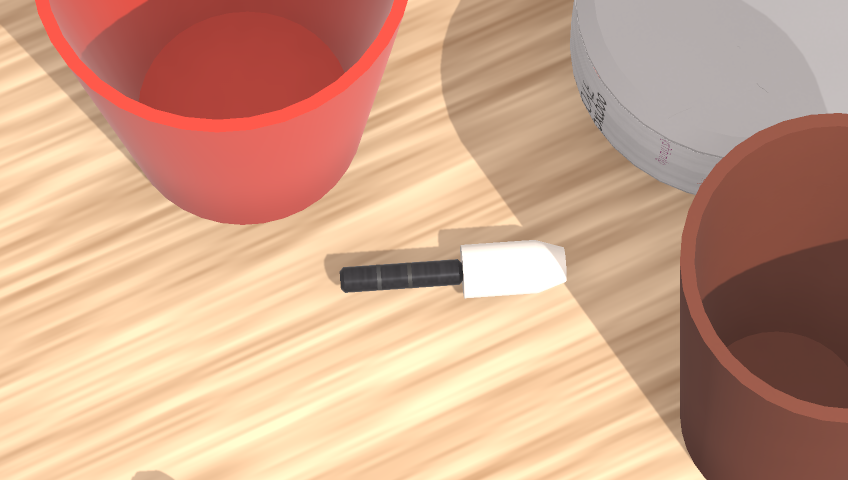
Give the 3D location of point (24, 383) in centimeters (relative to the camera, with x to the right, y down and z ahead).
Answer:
(-9.7, 3.5, 65.0)

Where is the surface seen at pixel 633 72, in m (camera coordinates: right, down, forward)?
(0.050, -0.040, 0.642)

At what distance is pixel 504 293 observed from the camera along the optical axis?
25.65 inches

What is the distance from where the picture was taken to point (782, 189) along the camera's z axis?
1.908ft

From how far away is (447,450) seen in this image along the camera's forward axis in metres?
0.645

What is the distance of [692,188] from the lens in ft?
2.167

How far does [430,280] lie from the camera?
65.1 centimetres

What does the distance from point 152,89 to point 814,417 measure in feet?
0.703

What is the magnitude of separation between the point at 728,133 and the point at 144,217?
14.7 centimetres

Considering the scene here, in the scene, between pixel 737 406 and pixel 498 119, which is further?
pixel 498 119

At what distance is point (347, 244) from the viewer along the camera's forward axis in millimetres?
663

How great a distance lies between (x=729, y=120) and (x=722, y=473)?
0.084 metres

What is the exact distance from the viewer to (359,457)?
64.4 cm

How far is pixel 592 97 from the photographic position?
0.661 metres

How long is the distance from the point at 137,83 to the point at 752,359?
16.8 cm

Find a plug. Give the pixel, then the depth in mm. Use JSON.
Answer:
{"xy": [472, 271], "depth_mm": 647}

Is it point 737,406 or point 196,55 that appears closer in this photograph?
point 737,406

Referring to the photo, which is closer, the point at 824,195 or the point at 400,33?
the point at 824,195
